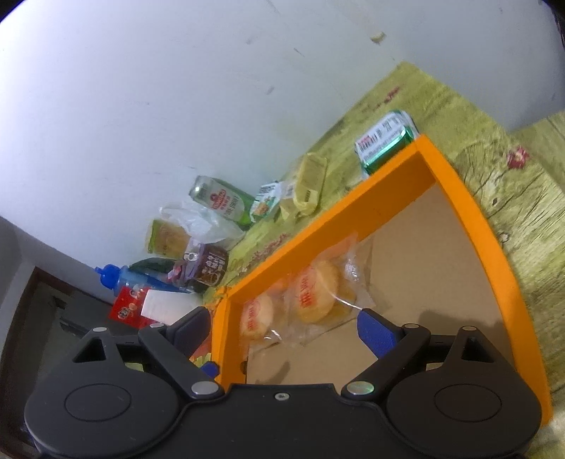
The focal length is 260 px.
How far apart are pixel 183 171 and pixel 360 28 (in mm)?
488

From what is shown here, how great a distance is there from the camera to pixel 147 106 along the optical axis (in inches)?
17.43

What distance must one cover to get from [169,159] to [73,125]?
0.947ft

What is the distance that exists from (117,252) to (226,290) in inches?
23.17

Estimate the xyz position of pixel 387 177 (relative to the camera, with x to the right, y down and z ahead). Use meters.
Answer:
(0.099, -0.067, 0.236)

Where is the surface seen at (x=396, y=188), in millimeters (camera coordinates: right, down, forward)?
(111, -59, 244)

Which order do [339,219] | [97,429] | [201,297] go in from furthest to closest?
[201,297], [339,219], [97,429]

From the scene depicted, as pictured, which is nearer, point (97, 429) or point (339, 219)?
point (97, 429)

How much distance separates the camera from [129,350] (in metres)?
0.074

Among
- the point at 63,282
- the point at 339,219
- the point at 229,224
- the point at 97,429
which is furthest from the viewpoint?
the point at 63,282

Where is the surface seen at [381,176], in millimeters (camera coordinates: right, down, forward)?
(94, -70, 240)

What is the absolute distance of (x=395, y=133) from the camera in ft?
0.883

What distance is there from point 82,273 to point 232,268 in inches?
111.67

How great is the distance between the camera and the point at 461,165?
216 mm

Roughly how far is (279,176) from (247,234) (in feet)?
0.510

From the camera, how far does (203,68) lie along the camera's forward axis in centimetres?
39.3

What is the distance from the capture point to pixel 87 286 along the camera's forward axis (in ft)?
8.596

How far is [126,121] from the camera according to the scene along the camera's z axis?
464 mm

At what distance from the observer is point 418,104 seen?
299mm

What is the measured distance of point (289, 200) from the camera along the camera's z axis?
1.335 ft

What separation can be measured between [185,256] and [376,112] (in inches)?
23.67

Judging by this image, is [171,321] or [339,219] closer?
[339,219]

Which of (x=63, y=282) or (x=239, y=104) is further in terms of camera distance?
(x=63, y=282)
